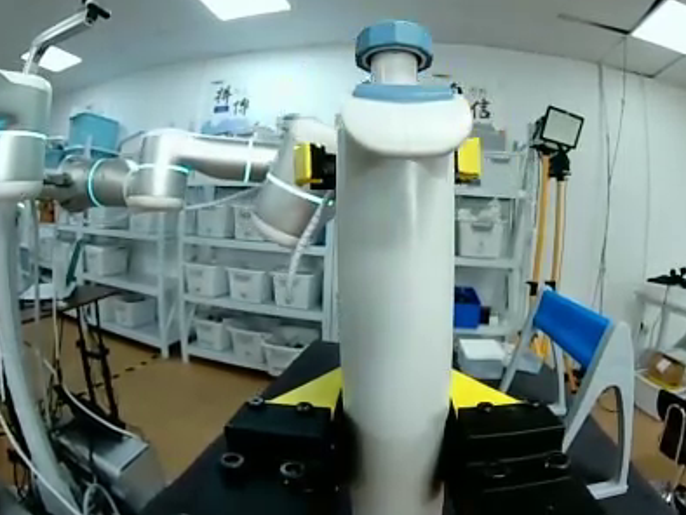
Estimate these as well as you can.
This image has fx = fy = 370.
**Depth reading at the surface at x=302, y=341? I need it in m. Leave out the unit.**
2.5

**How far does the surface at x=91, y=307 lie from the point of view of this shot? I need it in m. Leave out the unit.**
2.9

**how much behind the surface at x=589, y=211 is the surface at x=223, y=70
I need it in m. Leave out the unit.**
0.6

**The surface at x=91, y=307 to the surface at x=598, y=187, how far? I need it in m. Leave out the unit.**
4.6

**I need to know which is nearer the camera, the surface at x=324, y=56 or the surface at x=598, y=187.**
surface at x=598, y=187

